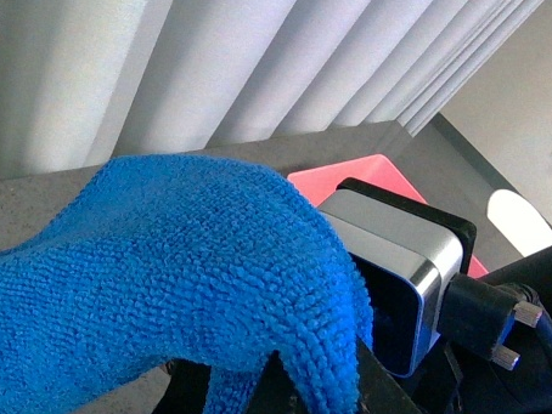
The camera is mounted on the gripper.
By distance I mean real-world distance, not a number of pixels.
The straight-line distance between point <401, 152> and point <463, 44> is 283 mm.
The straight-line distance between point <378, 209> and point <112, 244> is 87 mm.
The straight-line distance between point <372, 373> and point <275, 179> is 52 mm.
